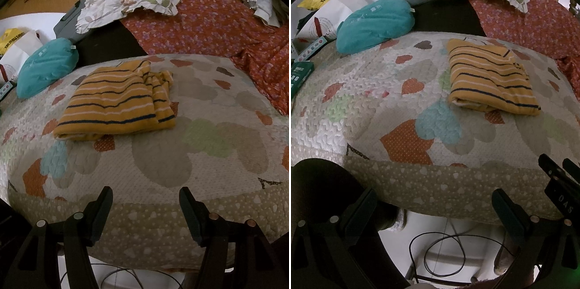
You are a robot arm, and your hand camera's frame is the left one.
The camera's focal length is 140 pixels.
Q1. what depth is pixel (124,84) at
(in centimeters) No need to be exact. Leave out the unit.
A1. 27

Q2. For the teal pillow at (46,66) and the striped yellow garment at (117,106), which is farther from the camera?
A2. teal pillow

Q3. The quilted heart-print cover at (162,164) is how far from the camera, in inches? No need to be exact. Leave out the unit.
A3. 8

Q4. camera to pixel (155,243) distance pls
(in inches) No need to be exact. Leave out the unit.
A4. 6

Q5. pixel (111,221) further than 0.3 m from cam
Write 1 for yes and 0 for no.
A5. 0

